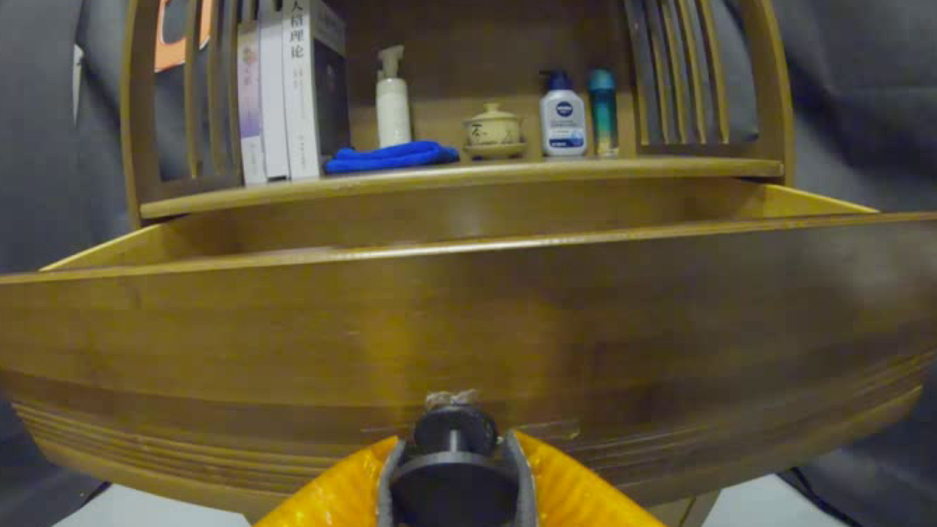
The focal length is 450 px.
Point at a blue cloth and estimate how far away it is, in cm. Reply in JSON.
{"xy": [415, 153], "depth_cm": 50.1}
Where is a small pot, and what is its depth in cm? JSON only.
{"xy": [489, 129], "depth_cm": 55.3}
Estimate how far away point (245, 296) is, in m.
0.129
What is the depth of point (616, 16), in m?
0.556
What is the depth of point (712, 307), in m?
0.131
